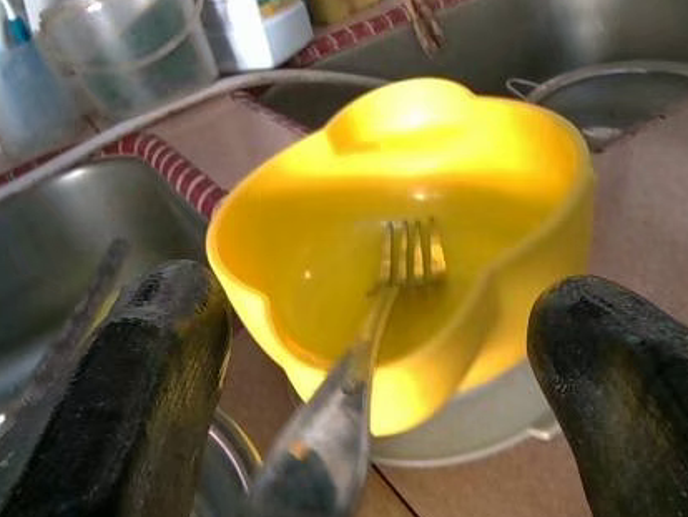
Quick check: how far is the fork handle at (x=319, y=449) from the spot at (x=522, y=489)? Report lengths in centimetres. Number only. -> 9.1
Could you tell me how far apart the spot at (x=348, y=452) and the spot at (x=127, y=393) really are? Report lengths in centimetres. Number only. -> 4.5
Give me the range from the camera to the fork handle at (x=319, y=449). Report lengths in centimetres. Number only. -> 10.3
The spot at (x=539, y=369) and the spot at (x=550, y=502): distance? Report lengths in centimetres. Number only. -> 8.0
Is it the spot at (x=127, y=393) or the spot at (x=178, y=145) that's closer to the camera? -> spot at (x=127, y=393)
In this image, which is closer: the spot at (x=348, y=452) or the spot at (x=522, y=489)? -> spot at (x=348, y=452)
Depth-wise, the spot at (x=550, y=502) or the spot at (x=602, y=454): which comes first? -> spot at (x=602, y=454)
